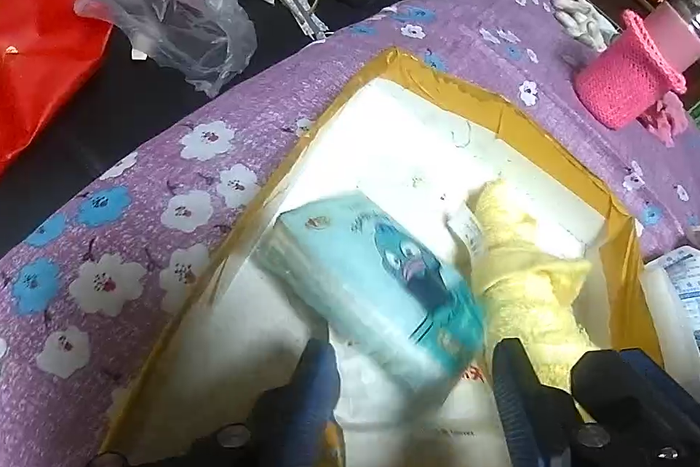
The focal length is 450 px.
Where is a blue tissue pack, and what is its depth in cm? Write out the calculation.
Position in the image: (375, 278)
Edge pixels: (299, 206), (459, 375)
Span in the image = sqrt((459 - 299)^2 + (375 - 206)^2) = 233 px
True span ≈ 7.6 cm
Depth = focal length * true span / span in the image = 450 * 7.6 / 233 = 14.7 cm
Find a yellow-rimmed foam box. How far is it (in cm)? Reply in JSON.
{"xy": [626, 238], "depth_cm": 25.5}
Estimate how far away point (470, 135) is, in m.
0.249
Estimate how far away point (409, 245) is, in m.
0.156
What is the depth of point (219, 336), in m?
0.130
